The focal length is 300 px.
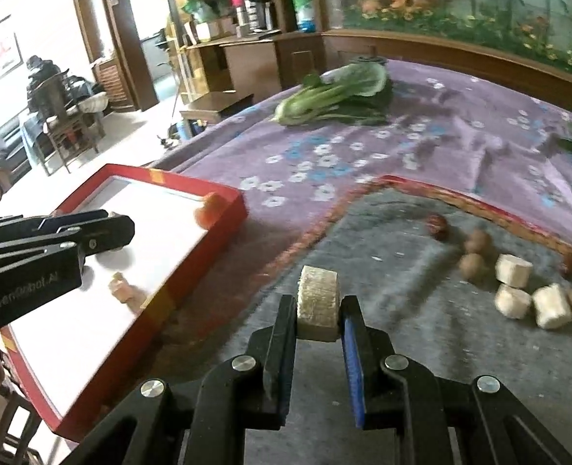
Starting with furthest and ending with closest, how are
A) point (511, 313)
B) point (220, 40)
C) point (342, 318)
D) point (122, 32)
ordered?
point (122, 32) → point (220, 40) → point (511, 313) → point (342, 318)

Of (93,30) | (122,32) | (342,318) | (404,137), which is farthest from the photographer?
(93,30)

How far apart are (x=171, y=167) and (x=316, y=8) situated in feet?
4.34

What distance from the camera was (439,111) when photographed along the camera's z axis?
413mm

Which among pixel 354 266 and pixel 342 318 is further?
pixel 354 266

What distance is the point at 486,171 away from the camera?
285 millimetres

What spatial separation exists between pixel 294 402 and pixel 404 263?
133 millimetres

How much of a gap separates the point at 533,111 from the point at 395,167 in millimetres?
382

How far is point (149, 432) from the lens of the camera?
0.165 feet

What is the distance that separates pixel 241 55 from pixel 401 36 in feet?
2.94

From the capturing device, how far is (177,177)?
1.036ft

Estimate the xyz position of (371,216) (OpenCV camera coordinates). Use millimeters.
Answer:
(76, -15, 260)

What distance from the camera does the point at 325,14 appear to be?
122.1 centimetres

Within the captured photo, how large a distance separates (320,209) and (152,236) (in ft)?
0.56

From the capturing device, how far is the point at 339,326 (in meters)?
0.10

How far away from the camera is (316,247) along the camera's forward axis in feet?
0.81

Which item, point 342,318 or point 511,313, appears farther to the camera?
point 511,313

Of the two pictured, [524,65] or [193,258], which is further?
[524,65]

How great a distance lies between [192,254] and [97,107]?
10.746 ft

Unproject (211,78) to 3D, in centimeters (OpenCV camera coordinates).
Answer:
(-57.7, -113.9, 198.8)

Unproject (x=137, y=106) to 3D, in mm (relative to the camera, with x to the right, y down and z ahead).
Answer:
(-1957, -1595, 3297)

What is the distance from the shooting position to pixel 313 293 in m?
0.11

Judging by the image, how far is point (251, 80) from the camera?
158.3 cm
